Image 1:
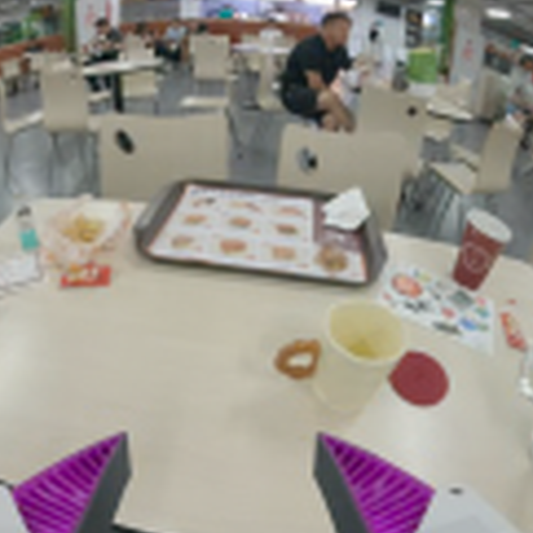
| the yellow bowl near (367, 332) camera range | 43 centimeters |
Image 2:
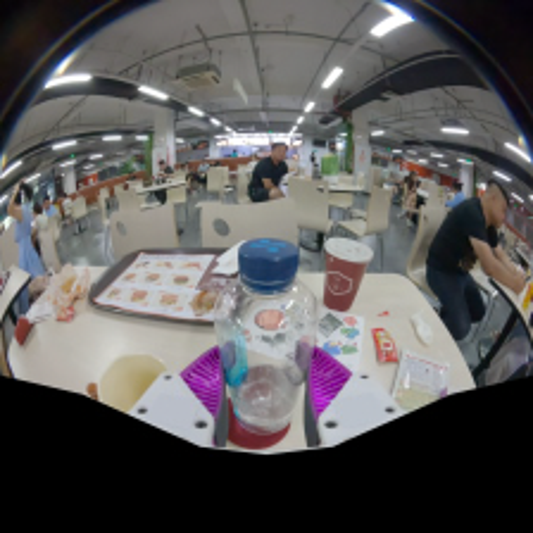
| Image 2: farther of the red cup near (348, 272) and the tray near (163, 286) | the tray |
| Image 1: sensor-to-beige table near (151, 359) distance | 45 centimeters |
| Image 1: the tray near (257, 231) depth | 70 centimeters |
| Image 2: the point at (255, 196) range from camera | 231 centimeters |
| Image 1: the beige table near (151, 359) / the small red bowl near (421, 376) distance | 35 centimeters |
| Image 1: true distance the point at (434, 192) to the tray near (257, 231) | 272 centimeters |
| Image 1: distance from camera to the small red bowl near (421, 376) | 48 centimeters |
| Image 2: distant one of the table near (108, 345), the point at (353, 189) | the point at (353, 189) |
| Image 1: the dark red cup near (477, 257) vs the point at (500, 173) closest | the dark red cup near (477, 257) |
